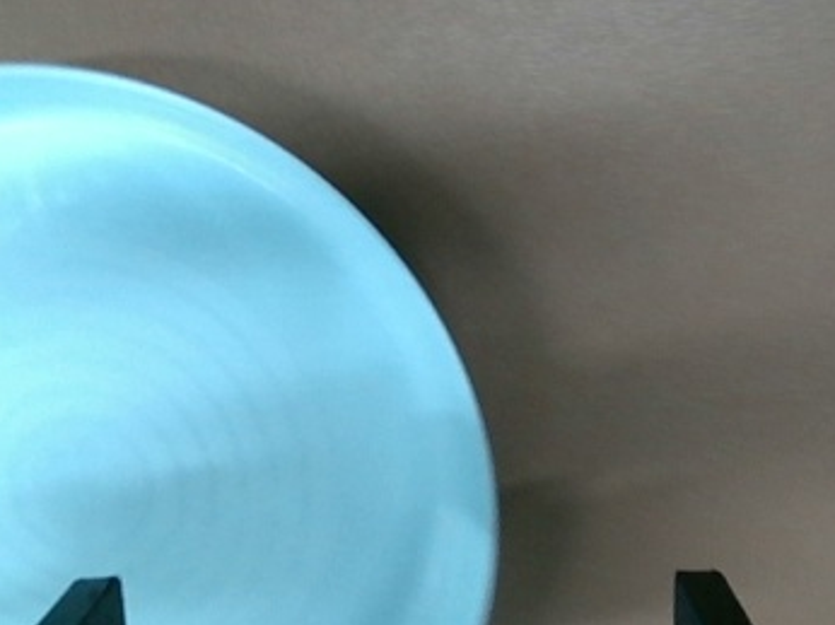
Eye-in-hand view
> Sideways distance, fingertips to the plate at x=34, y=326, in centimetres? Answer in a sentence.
Compared with the fingertips, the plate sits off to the side by 8.2 centimeters to the left.
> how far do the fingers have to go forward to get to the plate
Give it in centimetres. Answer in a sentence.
Counting only the direction the gripper points, the plate is ahead of the jaw tips by 4.4 centimeters.
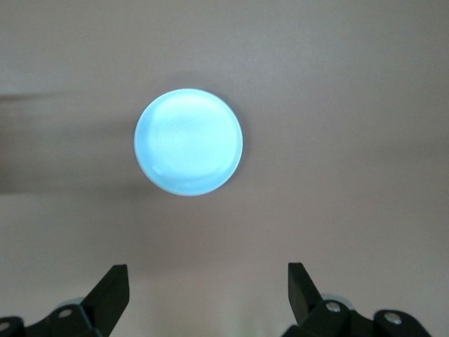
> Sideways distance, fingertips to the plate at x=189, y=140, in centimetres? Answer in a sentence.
Compared with the fingertips, the plate sits off to the side by 5.0 centimeters to the left.
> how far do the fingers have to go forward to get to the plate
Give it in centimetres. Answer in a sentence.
Counting only the direction the gripper points, the plate is ahead of the jaw tips by 32.6 centimeters.
